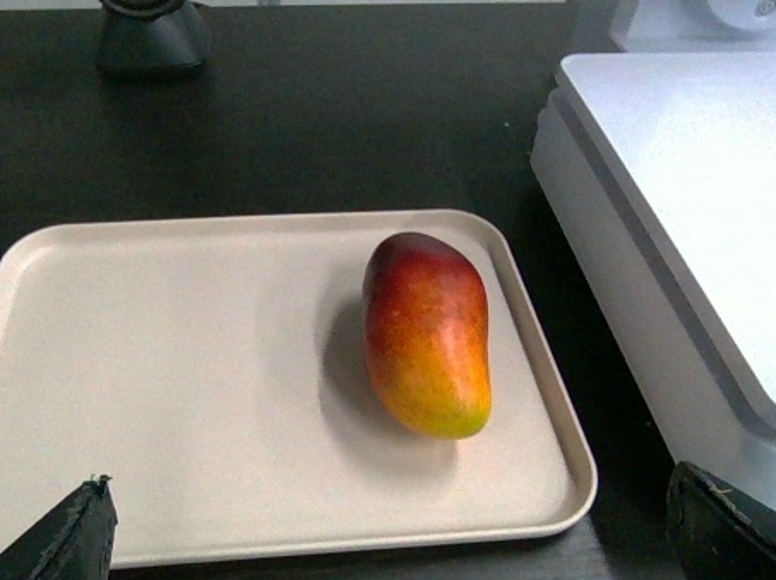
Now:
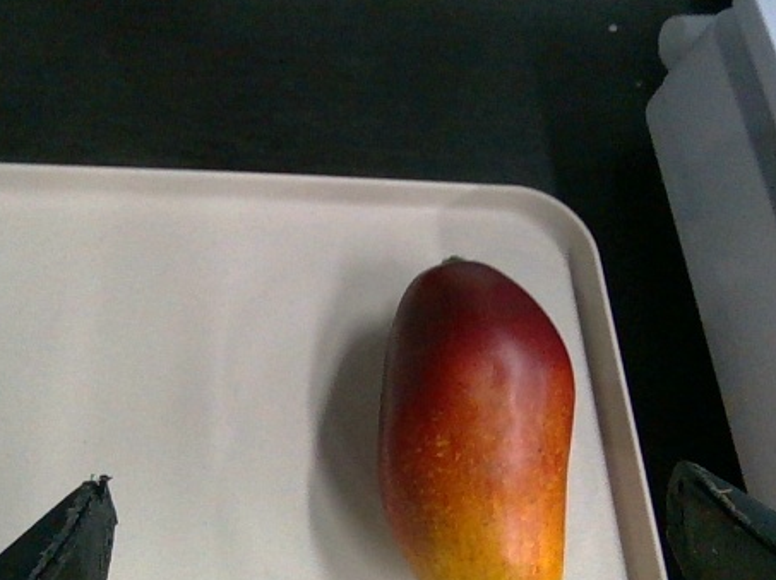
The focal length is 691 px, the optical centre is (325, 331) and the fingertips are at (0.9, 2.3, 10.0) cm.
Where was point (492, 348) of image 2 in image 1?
[425, 263]
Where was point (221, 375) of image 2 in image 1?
[253, 333]
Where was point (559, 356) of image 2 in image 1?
[471, 270]
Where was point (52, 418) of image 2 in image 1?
[140, 365]
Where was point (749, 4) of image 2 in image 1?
[563, 78]
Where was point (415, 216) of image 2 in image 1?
[378, 234]
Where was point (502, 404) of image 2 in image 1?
[432, 289]
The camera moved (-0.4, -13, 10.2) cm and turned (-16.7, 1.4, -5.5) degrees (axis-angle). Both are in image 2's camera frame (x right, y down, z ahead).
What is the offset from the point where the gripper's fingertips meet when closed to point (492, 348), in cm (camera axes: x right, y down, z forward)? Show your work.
In image 1: (425, 263)
Lens distortion: small
Corrected for the turn = (425, 263) rotated by (16.7, -1.4, 5.5) degrees = (431, 58)
Disparity in y = 58 − 348 = -290 px
Pixels from centre = 58 − 331 = -273 px
Depth = (focal length × move down − pixels from centre × move ahead) / disparity = (691 × (-13) − (-273) × 10.2) / (-290) = (-8983 − (-2784.6)) / (-290) = -6198.4 / (-290) = 21.4 cm
Right of the camera = (x − centre x) × depth / focal length = (492 − 325) × 21.4 / 691 = 5.2 cm
Down from the camera = (y − centre y) × depth / focal length = (348 − 331) × 21.4 / 691 = 0.5 cm
Offset = (right, down, depth) − fingertips = (5.2, 0.5, 21.4) − (0.9, 2.3, 10.0) = (4.3, -1.8, 11.4) cm
Would the fingertips close on that exact spot? no
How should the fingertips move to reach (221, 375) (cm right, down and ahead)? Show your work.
In image 1: (253, 333)
Lens distortion: small
Corrected for the turn = (253, 333) rotated by (16.7, -1.4, 5.5) degrees = (242, 118)
Disparity in y = 118 − 375 = -257 px
Pixels from centre = 118 − 331 = -213 px
Depth = (focal length × move down − pixels from centre × move ahead) / disparity = (691 × (-13) − (-213) × 10.2) / (-257) = (-8983 − (-2172.6)) / (-257) = -6810.4 / (-257) = 26.5 cm
Right of the camera = (x − centre x) × depth / focal length = (221 − 325) × 26.5 / 691 = -4.0 cm
Down from the camera = (y − centre y) × depth / focal length = (375 − 331) × 26.5 / 691 = 1.7 cm
Offset = (right, down, depth) − fingertips = (-4.0, 1.7, 26.5) − (0.9, 2.3, 10.0) = (-4.9, -0.6, 16.5) cm
Would the fingertips close on that exact spot? no
